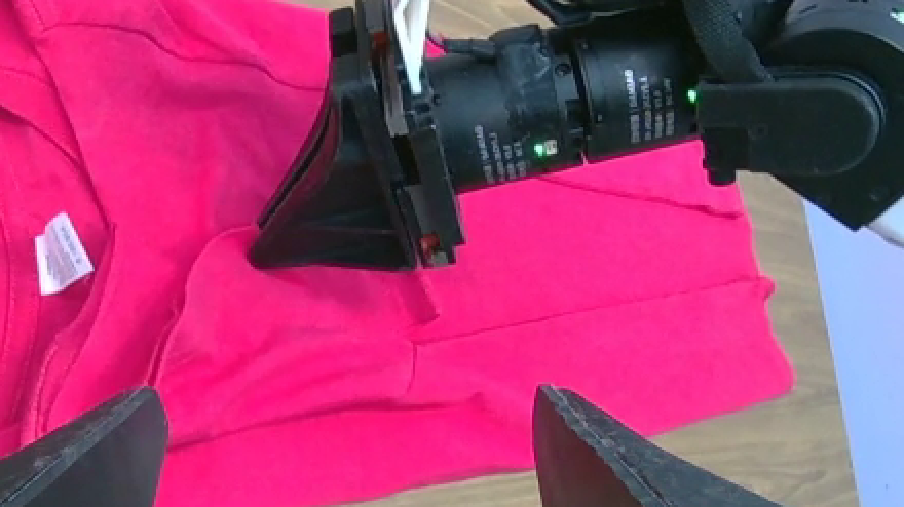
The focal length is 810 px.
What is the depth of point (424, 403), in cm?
43.2
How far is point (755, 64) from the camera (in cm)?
25.5
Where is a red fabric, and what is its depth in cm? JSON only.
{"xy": [134, 99], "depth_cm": 36.1}
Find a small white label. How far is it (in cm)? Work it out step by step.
Location: (60, 257)
Endpoints: (45, 233), (70, 285)
Apparent size = sqrt((70 - 45)**2 + (285 - 233)**2) = 58 px
Real size ~ 2.3 cm
Distance = focal length * real size / apparent size = 810 * 2.3 / 58 = 32.1 cm
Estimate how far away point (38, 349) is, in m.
0.32
